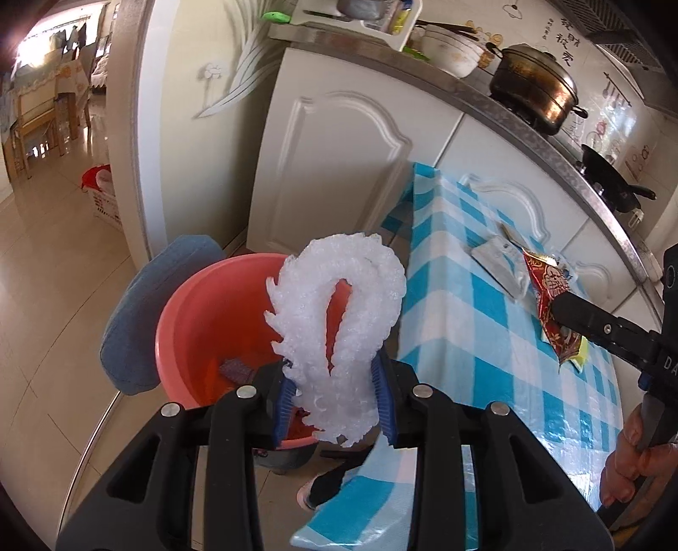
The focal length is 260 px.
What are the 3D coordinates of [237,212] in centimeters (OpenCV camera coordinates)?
(-33.1, -21.9, 82.2)

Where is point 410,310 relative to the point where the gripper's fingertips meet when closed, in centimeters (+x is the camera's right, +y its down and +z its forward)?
(7.6, -0.1, 12.4)

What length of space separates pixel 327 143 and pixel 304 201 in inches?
6.73

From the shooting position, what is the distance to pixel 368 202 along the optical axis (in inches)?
23.54

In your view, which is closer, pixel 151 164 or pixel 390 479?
pixel 390 479

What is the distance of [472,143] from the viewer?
42.7 centimetres

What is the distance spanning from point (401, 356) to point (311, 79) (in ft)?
1.794

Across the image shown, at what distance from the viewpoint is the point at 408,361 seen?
0.198 m

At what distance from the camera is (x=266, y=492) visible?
0.468 meters

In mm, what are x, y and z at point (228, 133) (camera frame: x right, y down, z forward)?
(-267, -358, 542)

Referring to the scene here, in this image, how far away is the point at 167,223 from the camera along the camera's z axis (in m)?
0.499

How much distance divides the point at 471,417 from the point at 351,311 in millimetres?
60

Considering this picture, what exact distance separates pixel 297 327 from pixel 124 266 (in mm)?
1008

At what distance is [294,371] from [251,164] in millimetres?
787

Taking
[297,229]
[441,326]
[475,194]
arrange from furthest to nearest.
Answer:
[297,229] → [475,194] → [441,326]

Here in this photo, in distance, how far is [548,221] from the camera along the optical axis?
45.5cm

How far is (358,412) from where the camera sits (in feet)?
0.331

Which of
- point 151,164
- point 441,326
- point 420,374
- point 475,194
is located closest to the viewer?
point 420,374

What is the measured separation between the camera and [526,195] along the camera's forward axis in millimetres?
445

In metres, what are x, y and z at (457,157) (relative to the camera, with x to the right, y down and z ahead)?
(0.255, -0.248, 0.459)

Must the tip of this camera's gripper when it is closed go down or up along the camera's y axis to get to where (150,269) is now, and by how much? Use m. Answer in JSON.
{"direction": "up", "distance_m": 0.043}

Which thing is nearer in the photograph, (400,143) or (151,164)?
(151,164)

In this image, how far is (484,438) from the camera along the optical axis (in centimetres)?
5.7

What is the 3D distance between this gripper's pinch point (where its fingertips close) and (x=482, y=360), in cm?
14.1

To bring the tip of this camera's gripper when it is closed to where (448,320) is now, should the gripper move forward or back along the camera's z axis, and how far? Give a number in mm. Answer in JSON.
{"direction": "forward", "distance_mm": 71}

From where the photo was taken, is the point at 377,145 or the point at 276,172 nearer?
the point at 377,145

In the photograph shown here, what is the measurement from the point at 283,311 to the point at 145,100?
41.4cm
